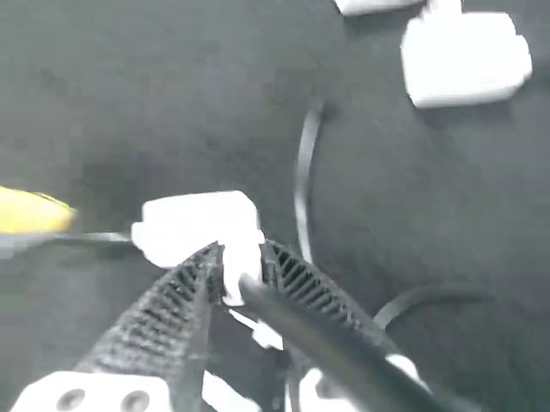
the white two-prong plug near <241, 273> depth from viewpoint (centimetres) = 11.8
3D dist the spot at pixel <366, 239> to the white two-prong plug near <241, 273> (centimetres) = 9.3
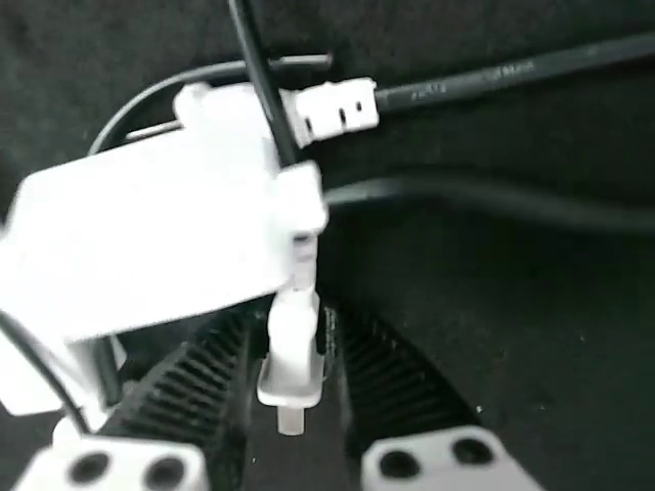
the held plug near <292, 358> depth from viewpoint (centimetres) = 10.7
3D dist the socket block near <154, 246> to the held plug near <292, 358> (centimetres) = 4.2
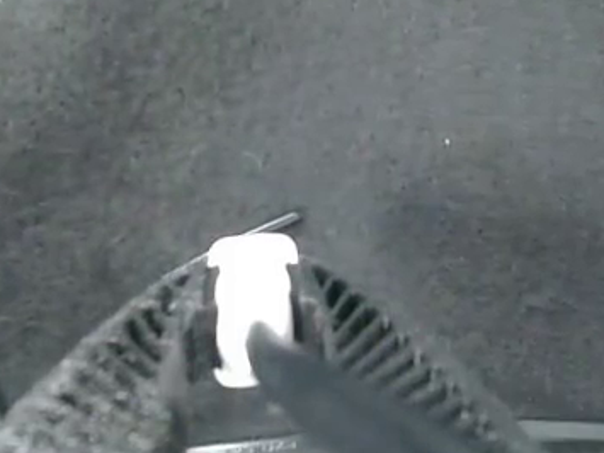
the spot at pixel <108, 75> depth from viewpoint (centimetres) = 18.9
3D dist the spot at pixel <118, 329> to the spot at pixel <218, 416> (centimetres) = 6.9
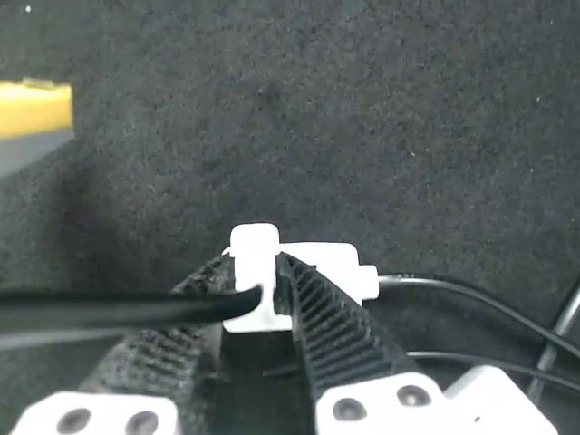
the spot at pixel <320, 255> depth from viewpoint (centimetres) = 14.9
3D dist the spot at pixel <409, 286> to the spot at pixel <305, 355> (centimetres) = 8.4
